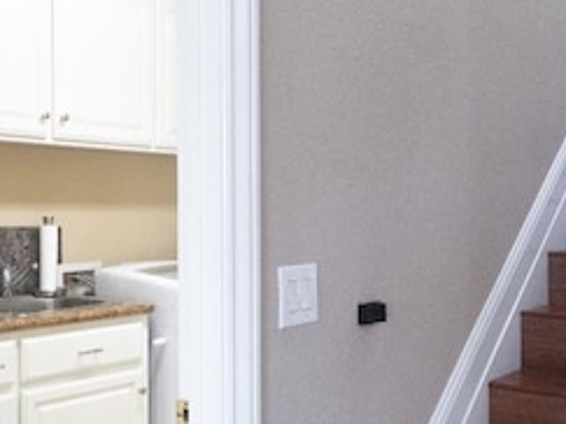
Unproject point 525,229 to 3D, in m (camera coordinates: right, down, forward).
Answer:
(0.79, 0.06, 2.49)

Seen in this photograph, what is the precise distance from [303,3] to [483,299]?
3.63 feet

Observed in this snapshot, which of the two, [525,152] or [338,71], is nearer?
[338,71]

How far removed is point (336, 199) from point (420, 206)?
1.23ft

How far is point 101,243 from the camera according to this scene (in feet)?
12.2

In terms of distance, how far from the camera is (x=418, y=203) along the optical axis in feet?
6.41

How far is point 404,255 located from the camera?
6.21 ft

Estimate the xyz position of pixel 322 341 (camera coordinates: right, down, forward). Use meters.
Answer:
(0.09, 0.28, 1.63)

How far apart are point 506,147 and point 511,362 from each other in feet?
2.23

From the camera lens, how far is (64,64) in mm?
3190

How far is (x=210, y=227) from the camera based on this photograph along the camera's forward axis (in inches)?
54.9

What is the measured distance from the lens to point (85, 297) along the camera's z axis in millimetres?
3334

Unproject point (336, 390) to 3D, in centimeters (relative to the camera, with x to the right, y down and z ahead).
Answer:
(12, 40, 167)

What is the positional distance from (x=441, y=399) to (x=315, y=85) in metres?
0.96

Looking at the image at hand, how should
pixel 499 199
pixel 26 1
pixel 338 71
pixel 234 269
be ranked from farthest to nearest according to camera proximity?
pixel 26 1, pixel 499 199, pixel 338 71, pixel 234 269

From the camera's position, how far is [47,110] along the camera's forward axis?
3.14m

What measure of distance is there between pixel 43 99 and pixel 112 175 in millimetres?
723

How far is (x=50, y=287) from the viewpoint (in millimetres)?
3327

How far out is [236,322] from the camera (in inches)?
55.0

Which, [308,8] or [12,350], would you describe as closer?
[308,8]

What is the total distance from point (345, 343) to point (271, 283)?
31cm

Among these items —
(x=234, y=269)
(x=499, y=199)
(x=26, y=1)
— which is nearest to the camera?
(x=234, y=269)

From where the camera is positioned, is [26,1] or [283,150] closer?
[283,150]
